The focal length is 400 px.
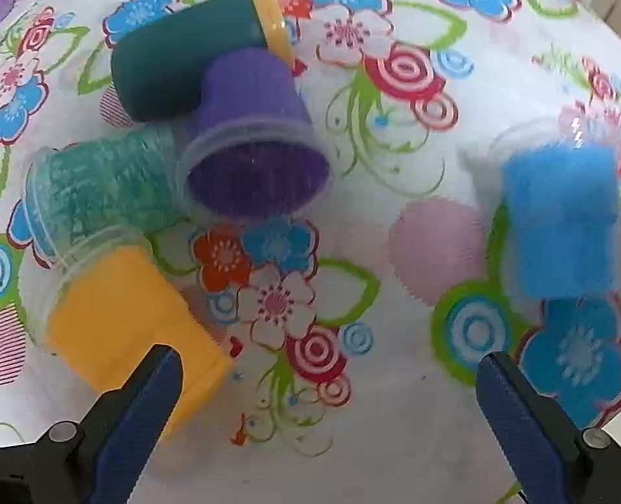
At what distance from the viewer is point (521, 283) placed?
19.9 cm

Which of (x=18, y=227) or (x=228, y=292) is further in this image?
(x=18, y=227)

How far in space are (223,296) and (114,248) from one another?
2.76 inches

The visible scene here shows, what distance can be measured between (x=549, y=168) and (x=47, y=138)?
33.3 cm

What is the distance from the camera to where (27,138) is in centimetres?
25.7

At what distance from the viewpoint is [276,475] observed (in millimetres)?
181

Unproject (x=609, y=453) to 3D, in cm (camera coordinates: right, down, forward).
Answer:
(6.3, 4.4, 5.9)

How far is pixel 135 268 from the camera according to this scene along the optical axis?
159 millimetres

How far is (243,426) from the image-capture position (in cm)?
18.9

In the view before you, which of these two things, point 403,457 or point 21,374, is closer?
point 403,457

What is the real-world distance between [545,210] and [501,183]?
0.061m

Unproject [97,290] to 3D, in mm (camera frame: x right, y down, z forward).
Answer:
(-87, 16, 147)

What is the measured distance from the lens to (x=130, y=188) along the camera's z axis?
0.570 feet

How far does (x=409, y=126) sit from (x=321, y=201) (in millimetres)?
74

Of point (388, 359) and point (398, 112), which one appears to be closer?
point (388, 359)

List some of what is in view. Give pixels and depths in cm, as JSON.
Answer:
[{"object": "blue cup", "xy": [560, 219], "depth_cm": 15.5}, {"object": "purple cup", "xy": [251, 138], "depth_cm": 15.0}, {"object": "green cup", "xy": [101, 190], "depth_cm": 16.8}, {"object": "yellow cup", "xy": [127, 326], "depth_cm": 14.9}, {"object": "flowered tablecloth", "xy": [388, 437], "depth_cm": 18.3}]

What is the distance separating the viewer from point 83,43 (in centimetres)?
28.3

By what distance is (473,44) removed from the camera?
249 mm
